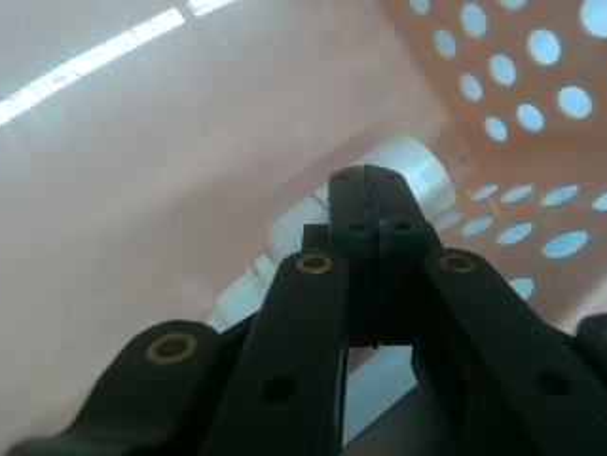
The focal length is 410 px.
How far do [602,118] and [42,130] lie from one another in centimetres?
15.2

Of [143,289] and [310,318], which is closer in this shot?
[310,318]

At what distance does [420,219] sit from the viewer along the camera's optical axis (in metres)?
0.08

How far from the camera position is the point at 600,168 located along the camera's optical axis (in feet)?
0.29

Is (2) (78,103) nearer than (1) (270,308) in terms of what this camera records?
No

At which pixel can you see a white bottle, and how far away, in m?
[414,170], 0.112 m

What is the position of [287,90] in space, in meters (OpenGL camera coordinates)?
(-0.005, 0.045, -0.136)

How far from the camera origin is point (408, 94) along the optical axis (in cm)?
14.0

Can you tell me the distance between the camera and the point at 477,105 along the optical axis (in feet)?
0.41

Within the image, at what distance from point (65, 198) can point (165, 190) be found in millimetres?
29

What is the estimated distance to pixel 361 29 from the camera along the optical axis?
5.36 inches

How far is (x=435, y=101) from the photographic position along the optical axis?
0.14 m

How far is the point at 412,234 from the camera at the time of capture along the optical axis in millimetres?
75

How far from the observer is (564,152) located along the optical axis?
10.2 cm

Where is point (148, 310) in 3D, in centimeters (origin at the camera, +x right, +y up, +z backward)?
(-5.0, -2.7, -13.8)

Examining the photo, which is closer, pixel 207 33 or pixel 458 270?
pixel 458 270

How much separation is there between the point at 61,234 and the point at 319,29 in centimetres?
10.4

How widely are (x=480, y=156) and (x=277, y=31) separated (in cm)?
8.0
